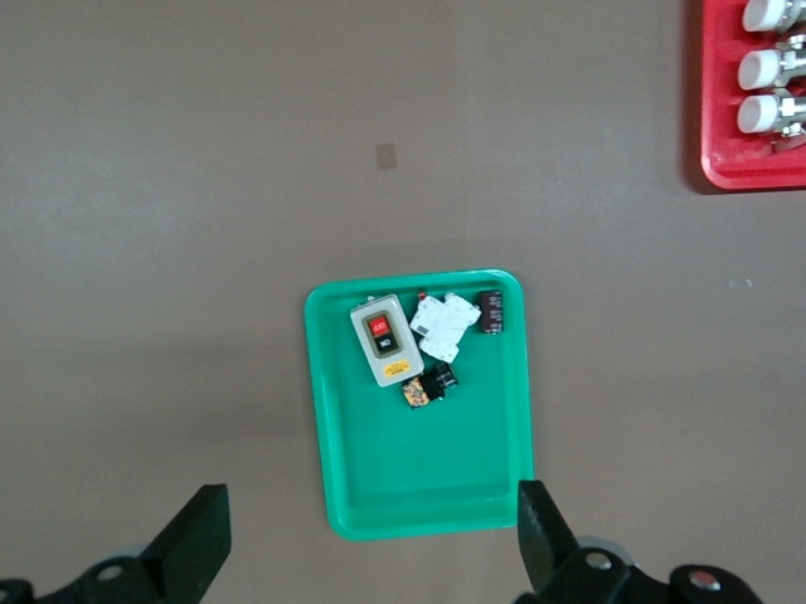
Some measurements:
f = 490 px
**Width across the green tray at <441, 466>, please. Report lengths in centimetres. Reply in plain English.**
The width of the green tray at <441, 466> is 26.3 centimeters.

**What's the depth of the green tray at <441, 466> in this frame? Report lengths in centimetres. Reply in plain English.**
The image puts the green tray at <441, 466> at a depth of 63.7 centimeters.

